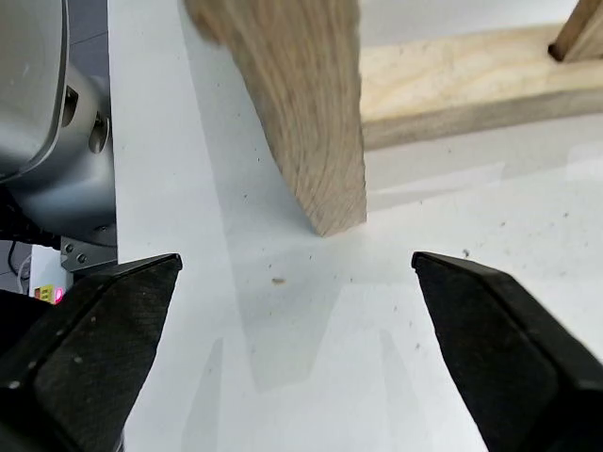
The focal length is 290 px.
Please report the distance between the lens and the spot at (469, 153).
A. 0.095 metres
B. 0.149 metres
B
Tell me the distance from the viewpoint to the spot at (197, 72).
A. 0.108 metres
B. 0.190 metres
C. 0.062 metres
B
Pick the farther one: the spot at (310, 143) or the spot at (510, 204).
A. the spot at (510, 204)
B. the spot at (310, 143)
A
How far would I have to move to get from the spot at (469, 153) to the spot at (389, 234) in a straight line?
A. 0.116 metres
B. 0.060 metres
B
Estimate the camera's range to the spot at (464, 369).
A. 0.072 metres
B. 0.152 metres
A
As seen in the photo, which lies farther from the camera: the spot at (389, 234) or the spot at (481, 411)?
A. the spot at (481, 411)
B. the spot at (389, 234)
B
